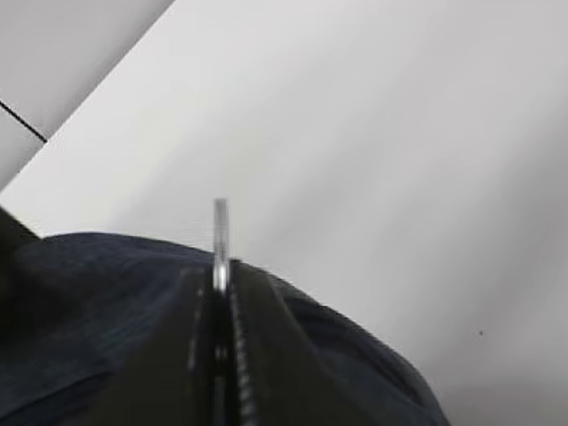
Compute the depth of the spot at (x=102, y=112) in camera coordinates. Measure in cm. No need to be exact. 76 cm from the camera.
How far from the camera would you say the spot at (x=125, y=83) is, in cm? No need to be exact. About 76 cm from the camera.
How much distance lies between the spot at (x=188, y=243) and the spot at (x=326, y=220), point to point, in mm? Estimated: 122 mm.
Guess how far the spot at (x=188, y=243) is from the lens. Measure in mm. The spot at (x=188, y=243) sits about 504 mm away.
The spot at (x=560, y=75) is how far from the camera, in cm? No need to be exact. Looks like 39 cm.
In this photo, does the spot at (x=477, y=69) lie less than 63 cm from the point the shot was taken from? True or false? True
